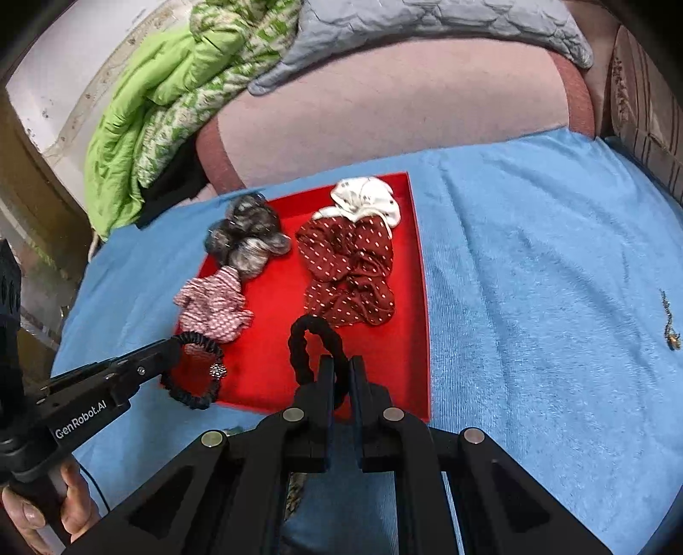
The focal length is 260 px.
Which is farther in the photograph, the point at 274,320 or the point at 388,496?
the point at 274,320

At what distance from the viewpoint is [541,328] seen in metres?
0.154

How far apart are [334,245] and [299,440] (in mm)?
160

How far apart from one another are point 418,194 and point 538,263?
155 millimetres

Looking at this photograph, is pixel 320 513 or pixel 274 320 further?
pixel 274 320

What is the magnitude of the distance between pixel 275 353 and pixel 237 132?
0.387 metres

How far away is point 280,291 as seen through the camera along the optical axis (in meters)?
0.256

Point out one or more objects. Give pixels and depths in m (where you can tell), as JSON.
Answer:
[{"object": "pink checked scrunchie", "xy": [213, 308], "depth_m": 0.230}, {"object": "white scrunchie", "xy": [366, 198], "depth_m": 0.233}, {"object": "sparkly charm", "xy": [218, 371], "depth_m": 0.180}, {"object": "black braided hair tie", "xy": [307, 341]}, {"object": "small chain", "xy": [669, 324]}, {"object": "grey-black scrunchie", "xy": [247, 235], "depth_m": 0.261}]

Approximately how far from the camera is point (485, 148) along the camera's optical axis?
0.303 meters

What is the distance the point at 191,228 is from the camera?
16.57 inches

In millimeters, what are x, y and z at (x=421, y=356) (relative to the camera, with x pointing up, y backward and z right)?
(-44, -176, 60)

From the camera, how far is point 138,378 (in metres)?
0.124

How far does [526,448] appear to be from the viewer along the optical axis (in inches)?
4.56

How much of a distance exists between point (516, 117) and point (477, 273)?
1.080ft

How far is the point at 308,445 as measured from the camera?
0.067 meters

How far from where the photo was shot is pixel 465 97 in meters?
0.279

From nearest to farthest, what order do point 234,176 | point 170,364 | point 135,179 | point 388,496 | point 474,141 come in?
point 388,496 < point 170,364 < point 474,141 < point 234,176 < point 135,179

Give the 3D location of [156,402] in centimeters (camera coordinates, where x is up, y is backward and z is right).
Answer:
(-12.2, -22.7, -20.3)
